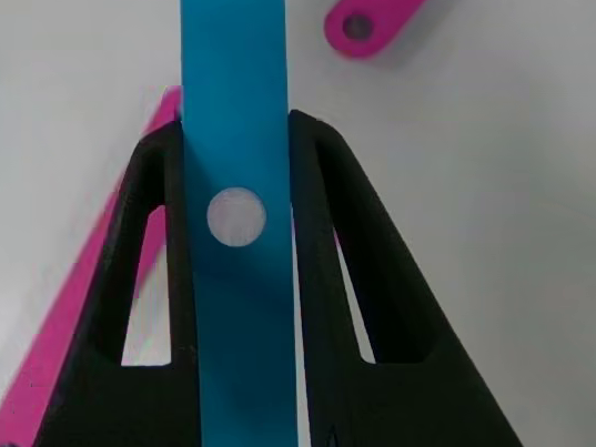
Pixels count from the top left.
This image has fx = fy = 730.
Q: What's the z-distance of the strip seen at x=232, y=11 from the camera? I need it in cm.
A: Around 12.6 cm.
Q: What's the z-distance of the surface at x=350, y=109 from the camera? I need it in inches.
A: Around 8.9 in.
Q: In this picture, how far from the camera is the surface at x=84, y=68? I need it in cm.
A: Around 21.5 cm.
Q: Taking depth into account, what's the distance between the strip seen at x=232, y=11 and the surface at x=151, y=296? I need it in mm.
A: Around 113 mm.
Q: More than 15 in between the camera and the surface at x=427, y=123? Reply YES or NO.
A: NO.
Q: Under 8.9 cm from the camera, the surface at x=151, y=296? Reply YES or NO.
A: NO.
